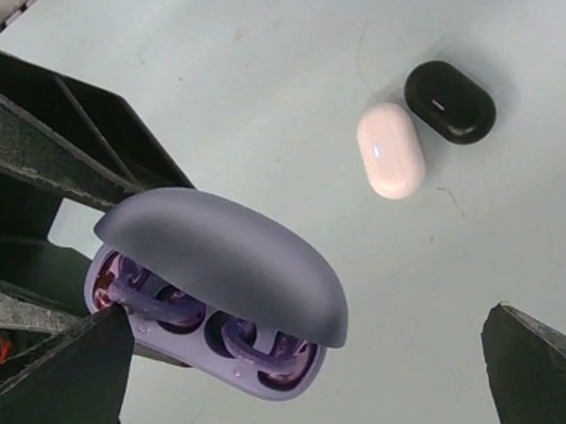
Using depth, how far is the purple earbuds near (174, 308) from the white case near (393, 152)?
11.3 inches.
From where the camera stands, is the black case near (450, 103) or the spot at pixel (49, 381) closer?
The spot at pixel (49, 381).
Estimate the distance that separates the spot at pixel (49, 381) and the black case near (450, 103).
13.8 inches.
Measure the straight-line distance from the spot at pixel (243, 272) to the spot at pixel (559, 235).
12.2 inches.
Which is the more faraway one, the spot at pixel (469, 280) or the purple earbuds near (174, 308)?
The spot at pixel (469, 280).
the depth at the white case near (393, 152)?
16.3 inches.
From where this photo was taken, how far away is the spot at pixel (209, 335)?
6.0 inches.
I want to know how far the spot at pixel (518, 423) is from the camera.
4.7 inches.
